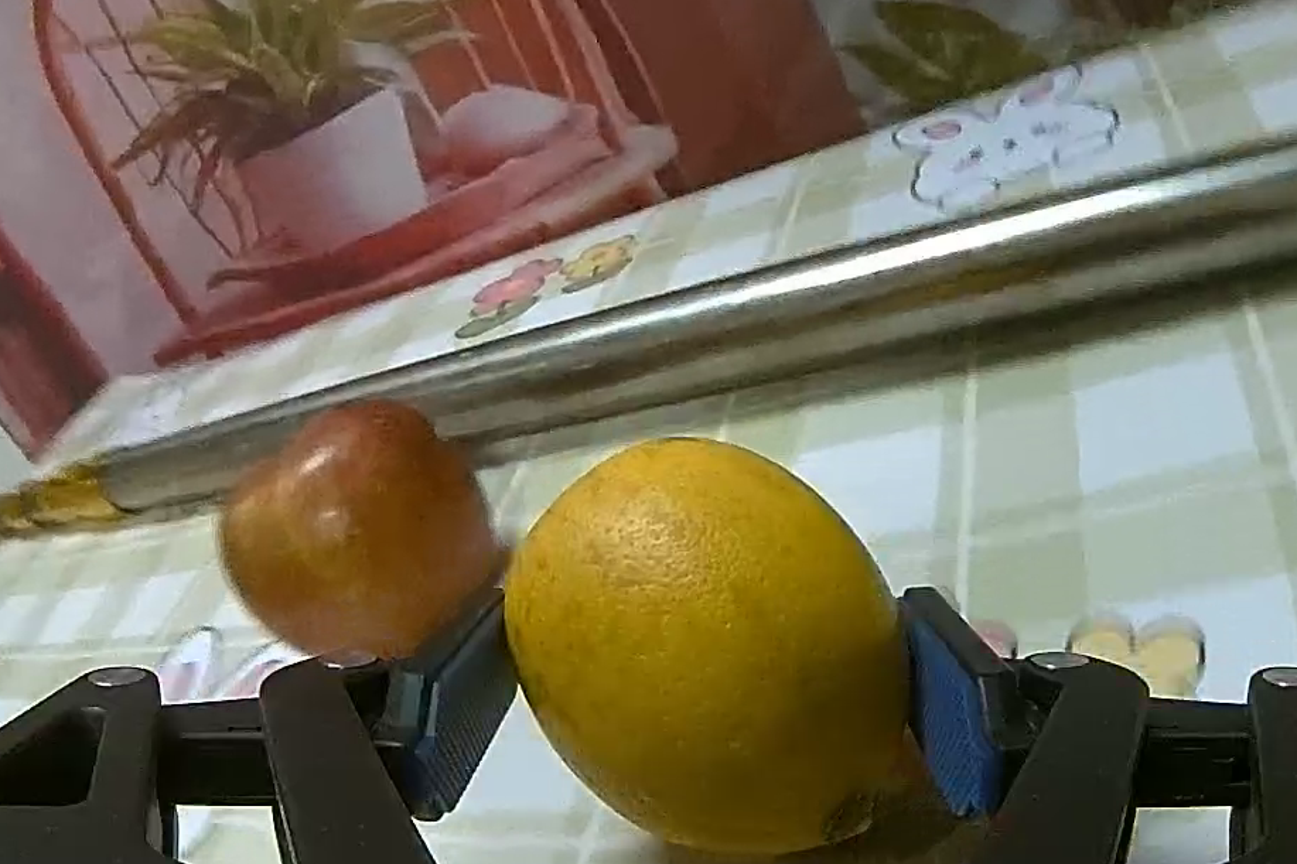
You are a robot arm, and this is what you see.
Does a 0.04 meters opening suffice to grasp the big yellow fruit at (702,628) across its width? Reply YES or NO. NO
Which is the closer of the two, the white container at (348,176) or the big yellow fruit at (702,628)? the big yellow fruit
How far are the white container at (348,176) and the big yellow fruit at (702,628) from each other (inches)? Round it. 24 inches
